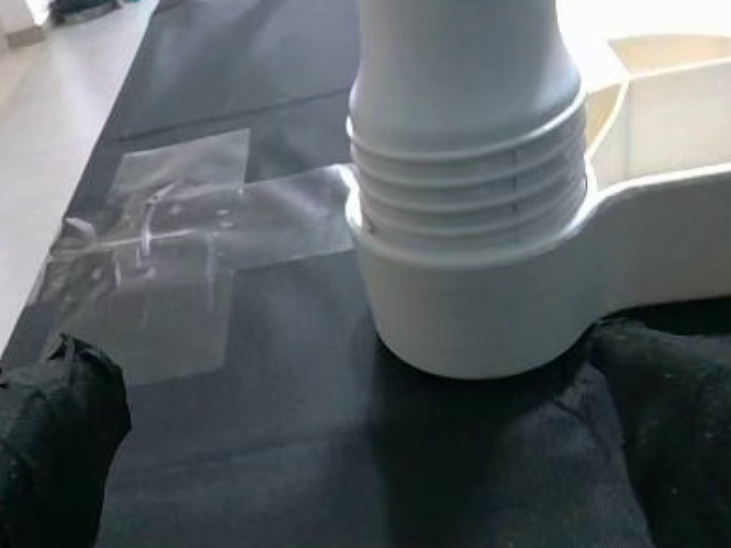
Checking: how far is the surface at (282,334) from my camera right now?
Around 0.190 m
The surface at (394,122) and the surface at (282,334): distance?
Around 0.073 m
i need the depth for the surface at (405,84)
Around 0.133 m
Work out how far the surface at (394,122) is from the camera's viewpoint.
Around 0.137 m
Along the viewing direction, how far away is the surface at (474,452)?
Around 0.151 m
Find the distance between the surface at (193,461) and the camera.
Around 0.162 m
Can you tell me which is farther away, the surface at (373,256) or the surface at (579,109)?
The surface at (373,256)
